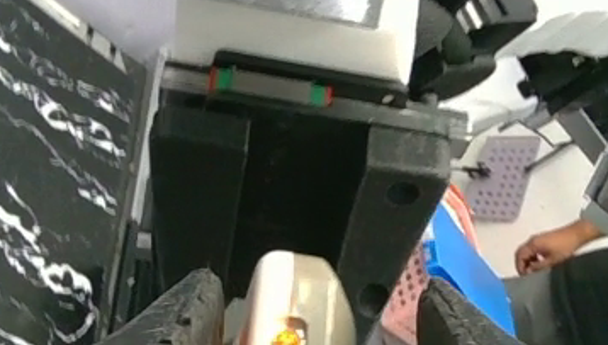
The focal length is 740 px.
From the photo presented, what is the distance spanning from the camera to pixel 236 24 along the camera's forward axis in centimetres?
17.4

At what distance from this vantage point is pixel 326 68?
179 mm

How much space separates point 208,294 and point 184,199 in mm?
48

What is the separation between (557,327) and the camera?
1266mm

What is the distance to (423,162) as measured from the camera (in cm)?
17.3

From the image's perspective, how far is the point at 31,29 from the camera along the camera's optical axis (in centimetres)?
66.4

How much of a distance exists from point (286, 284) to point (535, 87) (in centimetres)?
42.4

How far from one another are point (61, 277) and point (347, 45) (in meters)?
0.42

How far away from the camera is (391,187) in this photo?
0.583 ft

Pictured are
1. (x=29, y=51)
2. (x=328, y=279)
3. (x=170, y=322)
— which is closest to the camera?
(x=170, y=322)

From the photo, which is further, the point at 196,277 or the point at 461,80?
the point at 461,80

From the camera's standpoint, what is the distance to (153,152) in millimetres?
168

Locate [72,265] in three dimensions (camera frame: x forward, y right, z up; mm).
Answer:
(554, -173, -70)

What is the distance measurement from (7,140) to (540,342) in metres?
1.01

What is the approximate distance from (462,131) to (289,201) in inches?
1.95

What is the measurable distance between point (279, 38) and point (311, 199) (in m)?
0.05

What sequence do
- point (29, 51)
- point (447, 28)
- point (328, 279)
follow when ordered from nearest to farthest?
point (328, 279), point (447, 28), point (29, 51)

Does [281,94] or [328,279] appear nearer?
[328,279]

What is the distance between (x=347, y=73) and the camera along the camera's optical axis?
7.04 inches

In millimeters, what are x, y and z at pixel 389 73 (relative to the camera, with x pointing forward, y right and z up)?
(178, 21, 24)

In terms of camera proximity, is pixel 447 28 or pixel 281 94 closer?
pixel 281 94

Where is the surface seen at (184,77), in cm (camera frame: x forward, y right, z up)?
(18.0, -2.9, 2.3)

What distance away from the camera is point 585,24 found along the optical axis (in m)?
0.40
